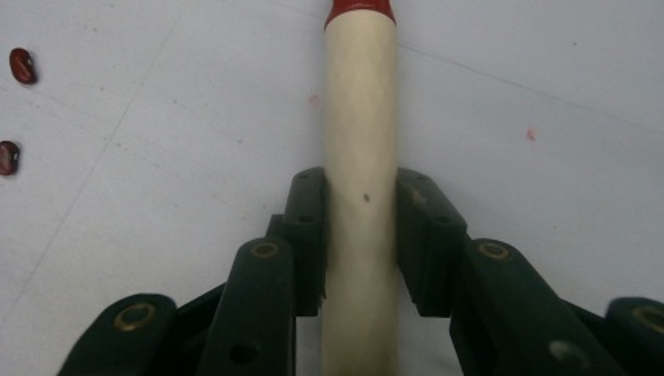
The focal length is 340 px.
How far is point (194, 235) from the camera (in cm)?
11.1
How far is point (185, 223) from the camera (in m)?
0.11
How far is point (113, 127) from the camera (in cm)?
11.9
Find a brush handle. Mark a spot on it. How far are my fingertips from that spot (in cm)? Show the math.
Where the fingertips would meet: pixel (358, 207), depth: about 11.2 cm
Brush handle: pixel (360, 188), depth: about 8.6 cm
Forward = object depth - fingertip depth = 8.6 - 11.2 = -2.6 cm
Right of the fingertips: about -0.1 cm
Down from the fingertips: about -0.6 cm
Total distance = sqrt(forward^2 + right^2 + down^2) = sqrt((-2.6)^2 + (-0.1)^2 + (-0.6)^2) = 2.7 cm
